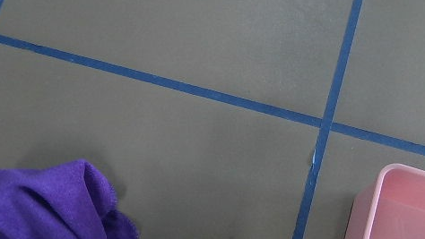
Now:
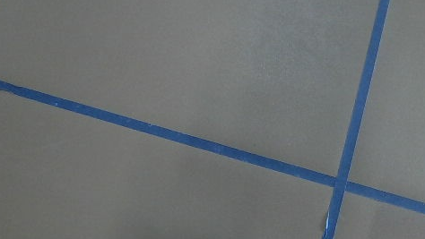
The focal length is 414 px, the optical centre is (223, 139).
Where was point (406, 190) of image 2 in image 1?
[386, 129]
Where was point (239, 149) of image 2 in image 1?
[235, 95]
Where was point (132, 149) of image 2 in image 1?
[139, 98]
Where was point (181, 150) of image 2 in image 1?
[183, 98]
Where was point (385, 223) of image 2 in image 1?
[366, 158]
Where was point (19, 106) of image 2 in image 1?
[39, 63]
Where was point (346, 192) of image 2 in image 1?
[331, 132]
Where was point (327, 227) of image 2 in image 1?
[314, 162]
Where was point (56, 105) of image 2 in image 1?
[71, 61]
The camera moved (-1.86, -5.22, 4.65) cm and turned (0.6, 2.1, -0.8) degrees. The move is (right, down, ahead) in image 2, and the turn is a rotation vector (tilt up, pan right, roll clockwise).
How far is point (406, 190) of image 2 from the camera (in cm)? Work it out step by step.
Same point in image 1: (386, 129)
Lens distortion: small
Corrected for the turn = (386, 129) rotated by (-0.6, -2.1, 0.8) degrees = (369, 136)
Shift in y = 136 − 190 = -54 px
Pixels from centre = 136 − 139 = -3 px
Depth = (focal length × move down − pixels from centre × move ahead) ÷ shift = (414 × (-5.22) − (-3) × 4.65) ÷ (-54) = (-2161.08 − (-13.95)) ÷ (-54) = -2147.13 ÷ (-54) = 39.8 cm
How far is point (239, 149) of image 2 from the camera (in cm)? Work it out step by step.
Same point in image 1: (235, 95)
Lens distortion: small
Corrected for the turn = (235, 95) rotated by (-0.6, -2.1, 0.8) degrees = (220, 99)
Shift in y = 99 − 149 = -50 px
Pixels from centre = 99 − 139 = -40 px
Depth = (focal length × move down − pixels from centre × move ahead) ÷ shift = (414 × (-5.22) − (-40) × 4.65) ÷ (-50) = (-2161.08 − (-186)) ÷ (-50) = -1975.08 ÷ (-50) = 39.5 cm
